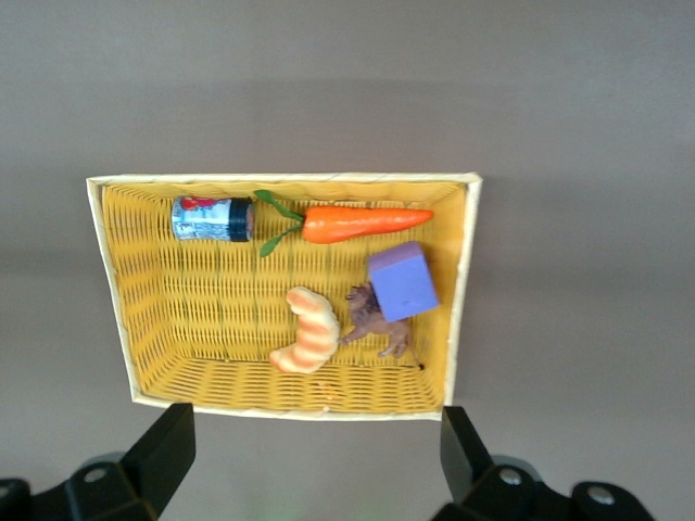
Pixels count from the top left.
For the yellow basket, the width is 15.2 inches.
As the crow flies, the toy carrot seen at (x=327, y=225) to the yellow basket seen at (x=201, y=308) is 8.1 inches.
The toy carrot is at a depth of 17.9 inches.
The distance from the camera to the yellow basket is 20.9 inches.
